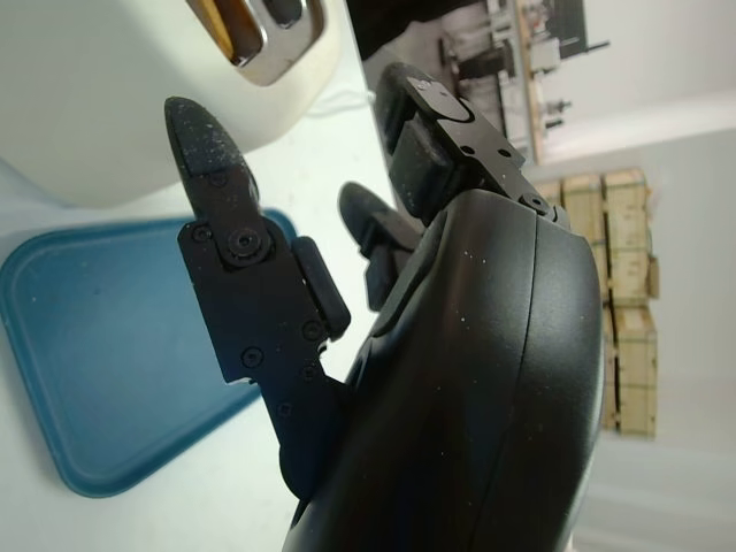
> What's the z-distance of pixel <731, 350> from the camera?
239 cm
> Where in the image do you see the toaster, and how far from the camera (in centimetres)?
<127, 92>, 12 cm
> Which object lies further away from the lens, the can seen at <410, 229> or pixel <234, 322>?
I can't answer that: there isn't a can in the photo.
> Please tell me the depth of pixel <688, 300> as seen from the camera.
251 cm
